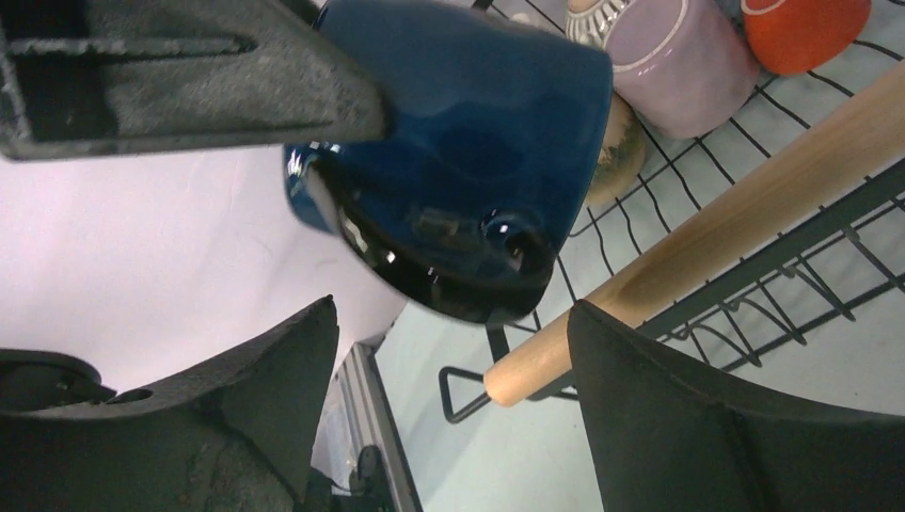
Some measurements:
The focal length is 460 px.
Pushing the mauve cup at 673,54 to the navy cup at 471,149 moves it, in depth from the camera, closer
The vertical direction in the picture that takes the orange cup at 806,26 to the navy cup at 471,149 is down.
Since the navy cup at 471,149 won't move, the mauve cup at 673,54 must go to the left in the image to meet it.
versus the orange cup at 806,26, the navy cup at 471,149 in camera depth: closer
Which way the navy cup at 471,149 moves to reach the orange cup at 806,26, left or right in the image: right.
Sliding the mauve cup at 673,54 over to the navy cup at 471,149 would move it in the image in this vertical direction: down.
